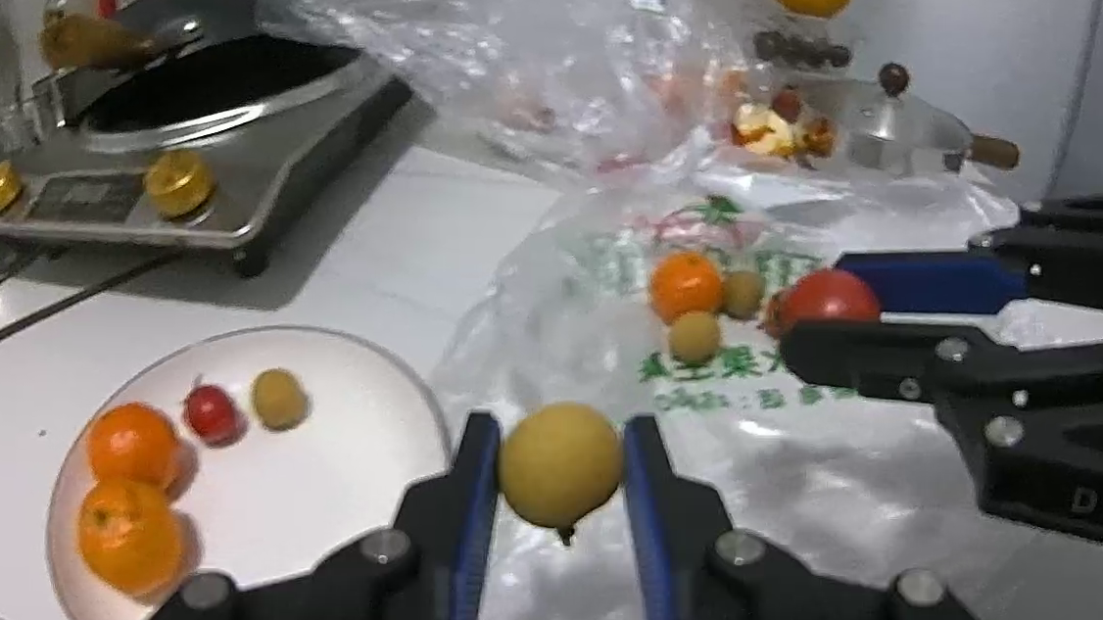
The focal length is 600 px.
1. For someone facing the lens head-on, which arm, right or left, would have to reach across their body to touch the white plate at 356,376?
left
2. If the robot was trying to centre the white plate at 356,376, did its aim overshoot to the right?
yes
